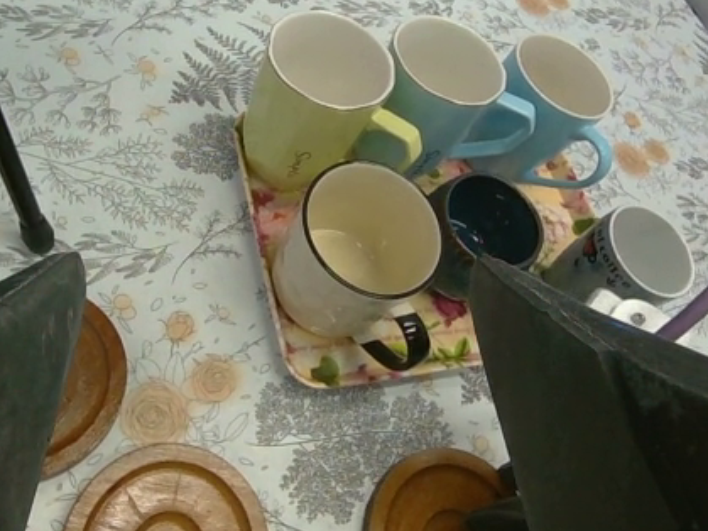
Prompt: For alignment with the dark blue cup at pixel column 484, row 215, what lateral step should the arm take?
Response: 0.14 m to the right.

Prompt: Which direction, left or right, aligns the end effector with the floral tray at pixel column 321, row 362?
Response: Right.

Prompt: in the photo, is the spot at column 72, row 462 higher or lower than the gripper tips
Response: Lower.

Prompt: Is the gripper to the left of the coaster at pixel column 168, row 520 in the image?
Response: No.

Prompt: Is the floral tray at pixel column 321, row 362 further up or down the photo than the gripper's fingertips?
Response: Down.

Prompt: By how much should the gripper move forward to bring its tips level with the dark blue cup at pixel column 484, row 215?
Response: 0.21 m.

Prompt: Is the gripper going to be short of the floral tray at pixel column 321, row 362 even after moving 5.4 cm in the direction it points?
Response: Yes.

